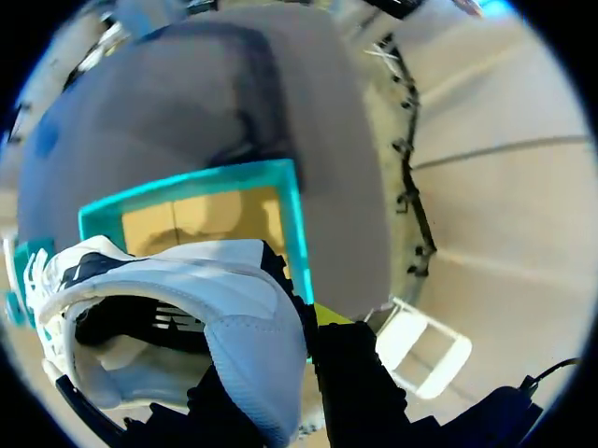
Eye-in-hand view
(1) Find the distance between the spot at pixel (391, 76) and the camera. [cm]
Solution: It's about 125.3 cm away.
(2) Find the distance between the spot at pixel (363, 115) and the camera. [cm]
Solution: It's about 40.0 cm away.
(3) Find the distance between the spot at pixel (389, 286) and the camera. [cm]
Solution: It's about 44.2 cm away.
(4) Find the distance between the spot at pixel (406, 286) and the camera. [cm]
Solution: It's about 138.0 cm away.
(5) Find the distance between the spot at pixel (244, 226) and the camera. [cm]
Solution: It's about 36.2 cm away.
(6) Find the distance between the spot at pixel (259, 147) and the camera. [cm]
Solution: It's about 36.2 cm away.
